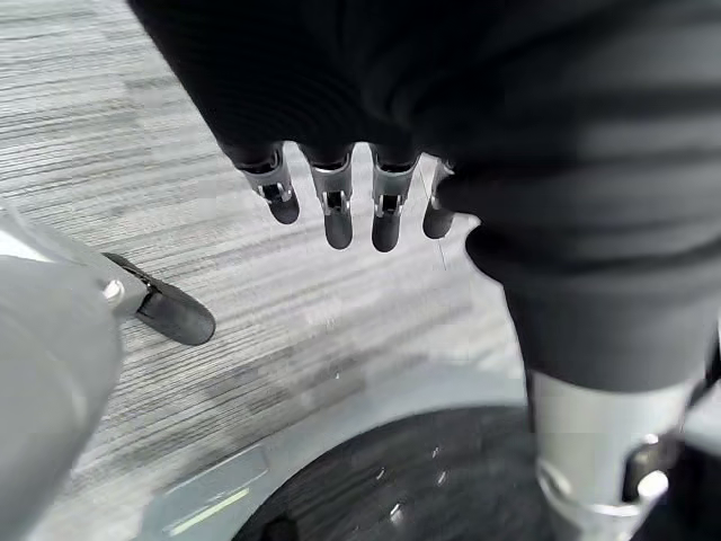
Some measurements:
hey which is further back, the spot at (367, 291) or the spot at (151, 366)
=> The spot at (367, 291)
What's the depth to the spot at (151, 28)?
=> 2.6 inches
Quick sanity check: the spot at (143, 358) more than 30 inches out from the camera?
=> No
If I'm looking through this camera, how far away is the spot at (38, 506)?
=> 6.2 inches
